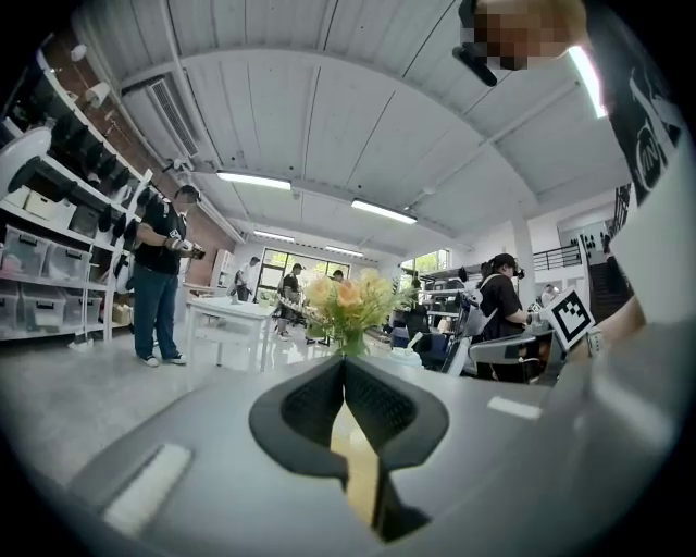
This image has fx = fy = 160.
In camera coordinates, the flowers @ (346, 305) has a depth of 0.21 metres.
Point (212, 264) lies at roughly 4.18 metres from the camera.
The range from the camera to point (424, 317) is 2.46 metres.
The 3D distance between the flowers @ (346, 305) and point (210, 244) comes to 5.35 metres.
